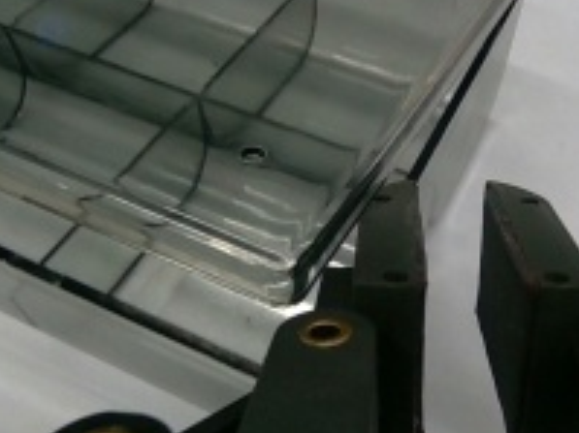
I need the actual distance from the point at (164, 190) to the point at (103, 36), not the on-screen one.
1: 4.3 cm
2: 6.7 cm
2: 6.7 cm
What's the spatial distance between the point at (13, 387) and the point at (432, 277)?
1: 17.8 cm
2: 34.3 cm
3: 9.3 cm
3: 9.3 cm
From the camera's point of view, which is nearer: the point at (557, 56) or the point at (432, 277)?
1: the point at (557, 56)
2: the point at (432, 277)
2: the point at (432, 277)
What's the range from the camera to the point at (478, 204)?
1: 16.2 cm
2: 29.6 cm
1: 16.2 cm
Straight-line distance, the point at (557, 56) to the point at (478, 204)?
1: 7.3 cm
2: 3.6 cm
1: 7.3 cm
